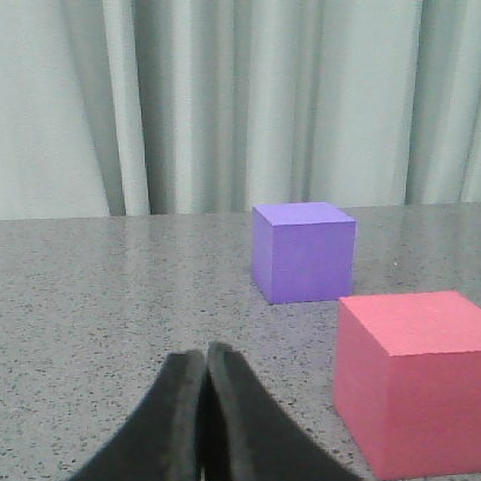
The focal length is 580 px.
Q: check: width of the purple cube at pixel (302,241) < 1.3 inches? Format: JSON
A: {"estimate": false}
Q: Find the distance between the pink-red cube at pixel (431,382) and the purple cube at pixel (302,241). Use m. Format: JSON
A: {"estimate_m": 0.184}
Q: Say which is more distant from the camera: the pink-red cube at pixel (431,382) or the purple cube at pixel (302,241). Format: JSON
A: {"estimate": "purple cube"}
